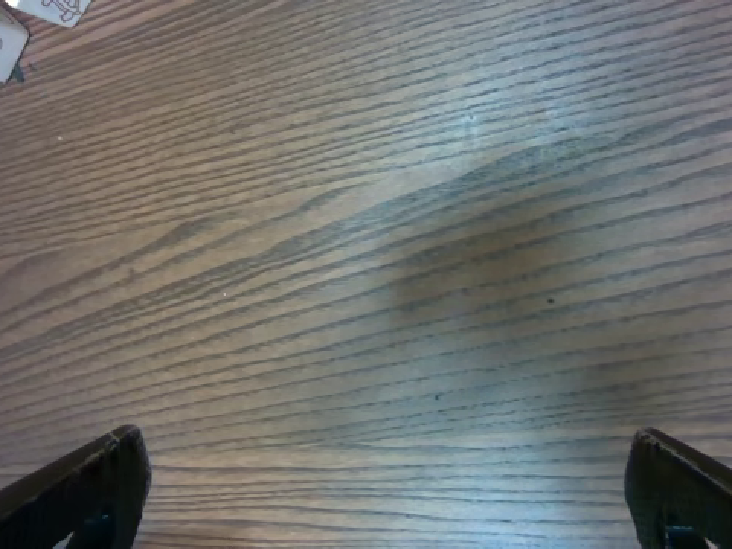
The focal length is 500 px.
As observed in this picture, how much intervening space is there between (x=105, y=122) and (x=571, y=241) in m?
0.223

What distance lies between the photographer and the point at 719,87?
0.568 feet

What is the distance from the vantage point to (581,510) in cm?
21.4

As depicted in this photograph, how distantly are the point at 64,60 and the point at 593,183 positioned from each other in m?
0.252

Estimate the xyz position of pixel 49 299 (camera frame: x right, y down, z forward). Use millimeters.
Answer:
(-171, 14, 272)

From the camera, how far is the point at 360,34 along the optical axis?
20.4cm

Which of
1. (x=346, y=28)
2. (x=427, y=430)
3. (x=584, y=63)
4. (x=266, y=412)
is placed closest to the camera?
(x=584, y=63)

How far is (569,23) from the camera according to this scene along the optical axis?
183mm

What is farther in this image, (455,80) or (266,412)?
(266,412)

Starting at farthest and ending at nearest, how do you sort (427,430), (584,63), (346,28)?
(427,430) → (346,28) → (584,63)

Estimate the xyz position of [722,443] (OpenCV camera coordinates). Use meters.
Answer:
(0.144, 0.068, 0.193)

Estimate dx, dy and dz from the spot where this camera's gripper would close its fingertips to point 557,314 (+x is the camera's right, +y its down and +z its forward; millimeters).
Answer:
(76, -18, 107)

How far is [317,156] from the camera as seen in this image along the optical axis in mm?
218

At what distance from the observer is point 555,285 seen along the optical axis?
0.200 m

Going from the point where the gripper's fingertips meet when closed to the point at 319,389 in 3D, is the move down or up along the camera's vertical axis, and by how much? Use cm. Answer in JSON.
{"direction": "down", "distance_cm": 2.1}

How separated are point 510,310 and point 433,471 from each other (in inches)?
3.36

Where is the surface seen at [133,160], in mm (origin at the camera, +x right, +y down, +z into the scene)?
(-113, -55, 243)

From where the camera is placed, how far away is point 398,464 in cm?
23.4

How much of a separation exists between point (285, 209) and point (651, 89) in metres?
0.156

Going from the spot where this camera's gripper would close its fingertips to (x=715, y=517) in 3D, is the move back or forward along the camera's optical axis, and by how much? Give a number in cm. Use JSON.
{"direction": "back", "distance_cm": 2.6}

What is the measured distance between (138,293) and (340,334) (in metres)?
0.109

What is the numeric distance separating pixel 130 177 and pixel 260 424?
0.452 feet

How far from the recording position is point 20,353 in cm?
28.5

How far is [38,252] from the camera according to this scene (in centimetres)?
26.9

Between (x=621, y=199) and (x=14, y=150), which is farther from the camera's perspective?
(x=14, y=150)

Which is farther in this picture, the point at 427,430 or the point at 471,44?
the point at 427,430

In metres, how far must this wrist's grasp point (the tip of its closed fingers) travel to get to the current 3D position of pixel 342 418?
0.147
